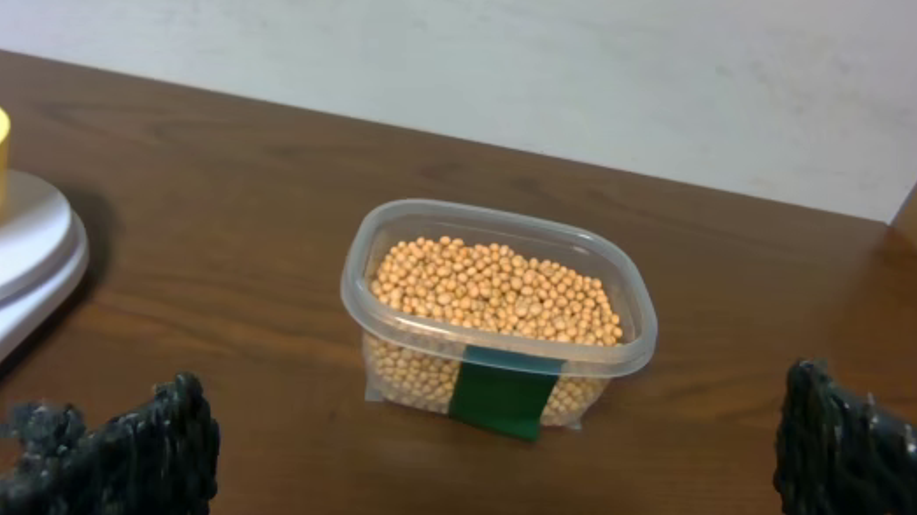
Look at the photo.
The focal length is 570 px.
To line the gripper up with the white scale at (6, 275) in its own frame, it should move 23.3 cm to the left and 6.1 cm down.
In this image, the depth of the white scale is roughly 27.2 cm.
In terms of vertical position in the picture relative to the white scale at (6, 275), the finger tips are further down.
